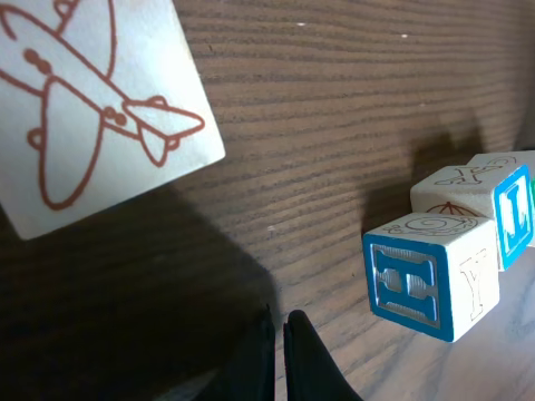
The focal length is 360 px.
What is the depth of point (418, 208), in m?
0.135
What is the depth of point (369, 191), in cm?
12.3
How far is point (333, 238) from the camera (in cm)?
11.4
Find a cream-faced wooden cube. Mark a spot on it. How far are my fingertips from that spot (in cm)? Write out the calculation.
Where the fingertips would meet: pixel (275, 328), depth ≈ 9.5 cm
Cream-faced wooden cube: pixel (428, 251), depth ≈ 10.2 cm
Forward = object depth - fingertip depth = 10.2 - 9.5 = 0.7 cm
Right of the fingertips ≈ 4.3 cm
Down from the fingertips ≈ -1.9 cm
Distance = √(forward² + right² + down²) = √(0.7² + 4.3² + (-1.9)²) = 4.8 cm
